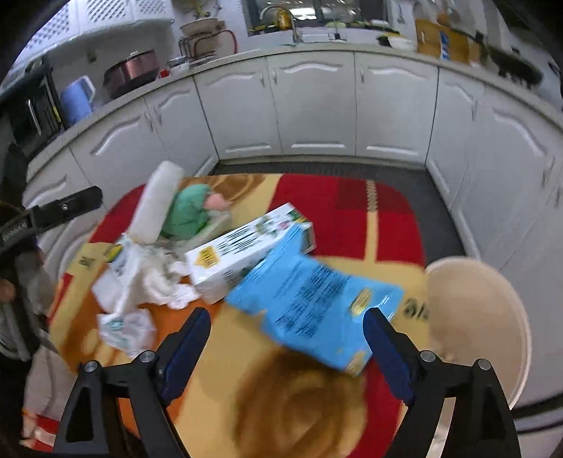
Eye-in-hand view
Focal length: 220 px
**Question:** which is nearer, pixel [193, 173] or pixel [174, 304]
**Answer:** pixel [174, 304]

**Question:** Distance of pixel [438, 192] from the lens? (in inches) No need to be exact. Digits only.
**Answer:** 40

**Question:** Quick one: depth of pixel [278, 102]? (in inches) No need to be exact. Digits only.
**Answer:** 44

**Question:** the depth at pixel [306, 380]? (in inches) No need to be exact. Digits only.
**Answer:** 5

